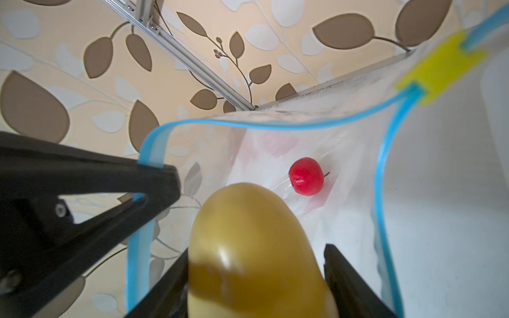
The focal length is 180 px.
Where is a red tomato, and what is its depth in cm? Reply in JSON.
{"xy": [306, 176], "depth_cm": 31.6}
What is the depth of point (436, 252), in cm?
19.7
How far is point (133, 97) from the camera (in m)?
0.515
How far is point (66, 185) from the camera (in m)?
0.070
